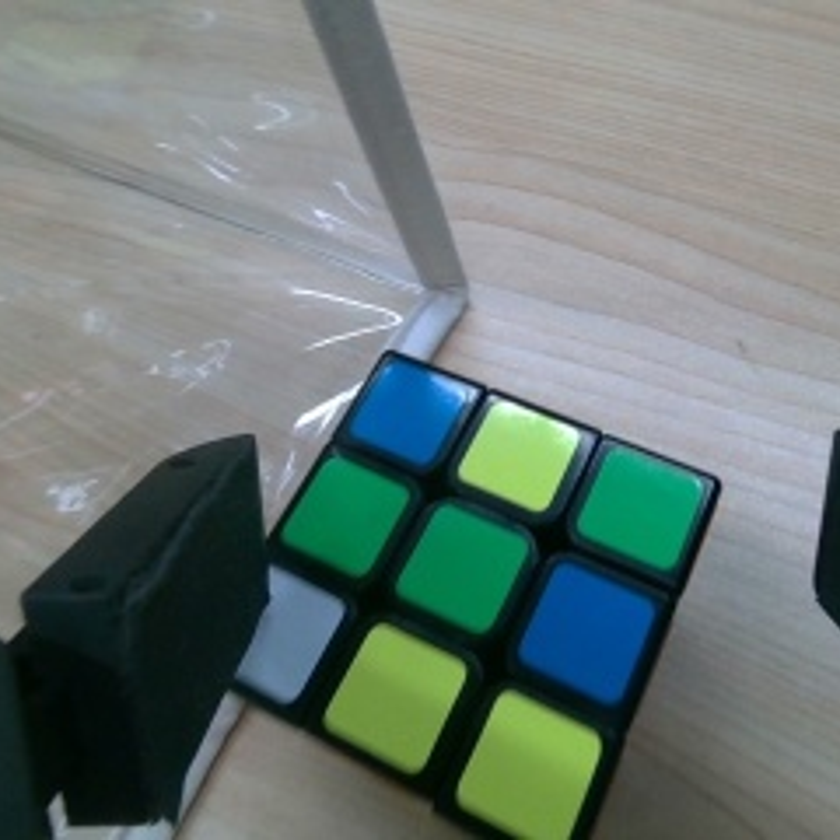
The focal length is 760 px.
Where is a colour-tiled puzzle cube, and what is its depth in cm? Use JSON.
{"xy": [477, 568], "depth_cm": 12.1}
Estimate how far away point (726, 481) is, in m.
0.17
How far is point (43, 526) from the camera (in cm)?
17.8
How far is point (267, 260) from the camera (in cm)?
20.8
